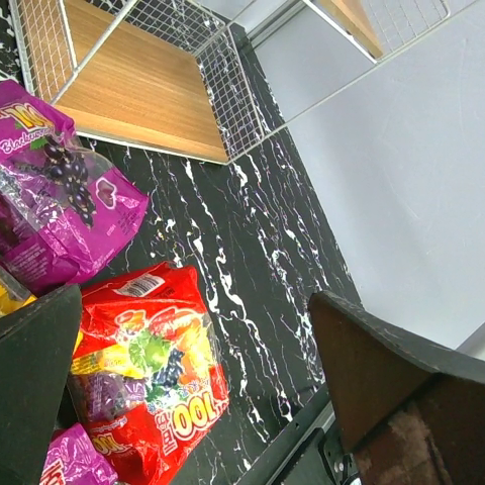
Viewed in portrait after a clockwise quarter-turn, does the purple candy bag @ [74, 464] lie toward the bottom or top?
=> top
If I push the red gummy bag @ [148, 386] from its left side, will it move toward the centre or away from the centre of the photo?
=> toward the centre
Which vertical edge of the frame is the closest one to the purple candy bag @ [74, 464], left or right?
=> left
